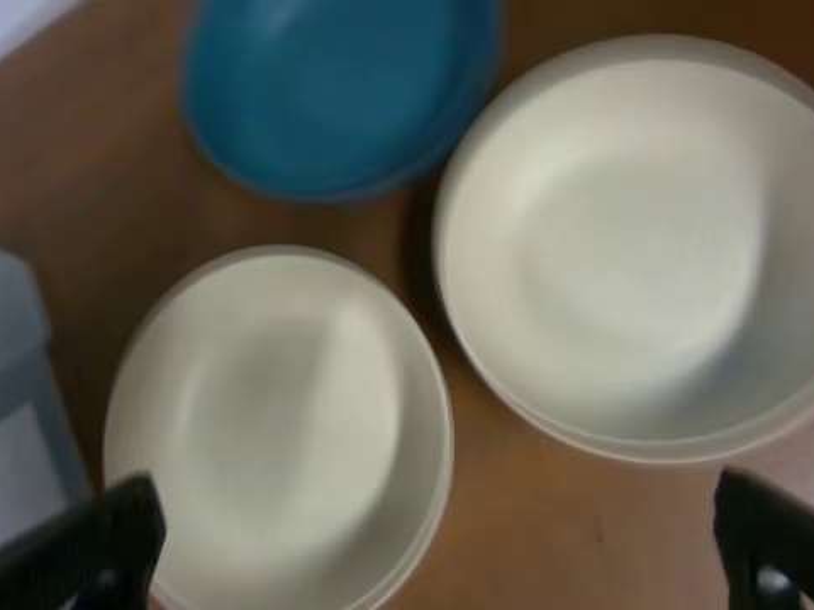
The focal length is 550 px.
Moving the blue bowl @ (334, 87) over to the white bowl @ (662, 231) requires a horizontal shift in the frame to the right.
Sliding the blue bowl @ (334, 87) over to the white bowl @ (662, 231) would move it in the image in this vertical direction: down.
